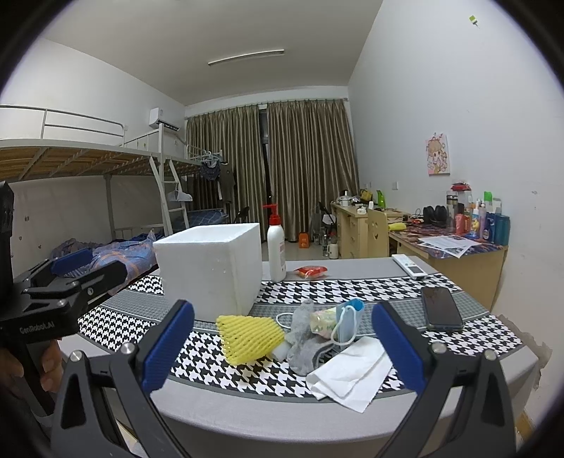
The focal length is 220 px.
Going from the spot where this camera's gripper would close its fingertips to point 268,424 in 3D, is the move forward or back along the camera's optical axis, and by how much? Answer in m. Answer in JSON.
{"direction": "forward", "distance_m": 0.041}

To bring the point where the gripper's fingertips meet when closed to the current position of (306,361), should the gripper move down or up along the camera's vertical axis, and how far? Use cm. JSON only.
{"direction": "down", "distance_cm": 12.3}

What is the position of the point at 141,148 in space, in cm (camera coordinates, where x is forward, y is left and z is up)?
(266.4, 222.9, 146.0)

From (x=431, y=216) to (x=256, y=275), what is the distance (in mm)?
1273

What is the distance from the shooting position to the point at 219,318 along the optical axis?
25.3 cm

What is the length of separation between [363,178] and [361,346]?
3642 mm

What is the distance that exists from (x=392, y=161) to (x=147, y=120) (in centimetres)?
373.9

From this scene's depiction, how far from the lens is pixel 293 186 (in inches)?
153.75

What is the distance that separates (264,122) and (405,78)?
2.991m

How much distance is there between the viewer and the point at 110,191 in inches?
83.43

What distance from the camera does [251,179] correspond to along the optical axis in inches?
156.32

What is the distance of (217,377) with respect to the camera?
0.797ft

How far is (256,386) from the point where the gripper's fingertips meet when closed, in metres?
0.185

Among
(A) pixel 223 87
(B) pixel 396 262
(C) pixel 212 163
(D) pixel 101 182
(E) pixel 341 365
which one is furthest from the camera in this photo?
(A) pixel 223 87

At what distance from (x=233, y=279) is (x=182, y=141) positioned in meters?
4.496

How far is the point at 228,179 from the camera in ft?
12.385

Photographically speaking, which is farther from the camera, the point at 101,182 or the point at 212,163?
the point at 212,163

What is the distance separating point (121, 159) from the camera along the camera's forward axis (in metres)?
1.601

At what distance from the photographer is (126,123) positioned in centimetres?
222.2

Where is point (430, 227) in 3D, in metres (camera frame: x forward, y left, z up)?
(1.115, -0.923, 0.080)

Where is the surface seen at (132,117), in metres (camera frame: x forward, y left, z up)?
(2.320, 2.311, 1.884)

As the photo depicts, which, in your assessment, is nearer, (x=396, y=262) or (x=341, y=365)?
(x=341, y=365)

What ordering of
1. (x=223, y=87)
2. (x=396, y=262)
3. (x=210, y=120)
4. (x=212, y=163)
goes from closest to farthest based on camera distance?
1. (x=396, y=262)
2. (x=212, y=163)
3. (x=223, y=87)
4. (x=210, y=120)

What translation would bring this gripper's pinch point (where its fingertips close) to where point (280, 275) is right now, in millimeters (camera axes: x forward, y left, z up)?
(431, 6, -56)

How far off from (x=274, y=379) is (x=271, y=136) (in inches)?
161.65

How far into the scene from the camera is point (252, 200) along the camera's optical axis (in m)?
4.053
